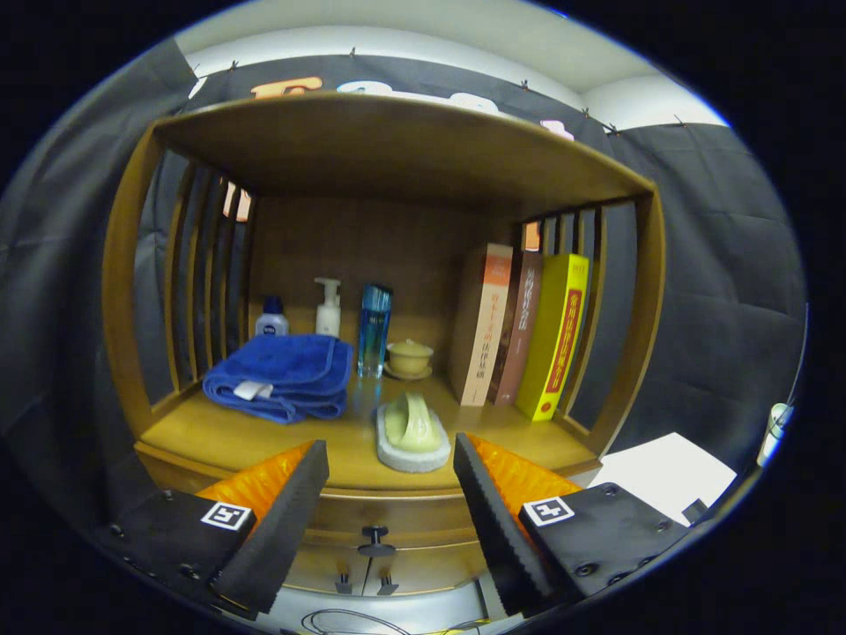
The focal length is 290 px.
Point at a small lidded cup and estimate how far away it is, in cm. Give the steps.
Pixel: (410, 356)
Endpoints: (388, 357), (431, 361)
Size in pixels = sqrt((431 - 388)**2 + (361 - 357)**2) = 43 px
Actual size ~ 7.6 cm
Distance from the camera = focal length * actual size / size in pixels = 290 * 7.6 / 43 = 51.3 cm
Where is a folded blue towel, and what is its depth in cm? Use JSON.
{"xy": [282, 377], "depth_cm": 34.4}
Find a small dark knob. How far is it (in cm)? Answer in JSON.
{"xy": [375, 540], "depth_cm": 23.2}
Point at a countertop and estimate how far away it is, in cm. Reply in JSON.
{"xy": [235, 437], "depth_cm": 27.4}
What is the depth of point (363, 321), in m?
0.513
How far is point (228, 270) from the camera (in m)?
0.440
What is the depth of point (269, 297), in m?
0.513
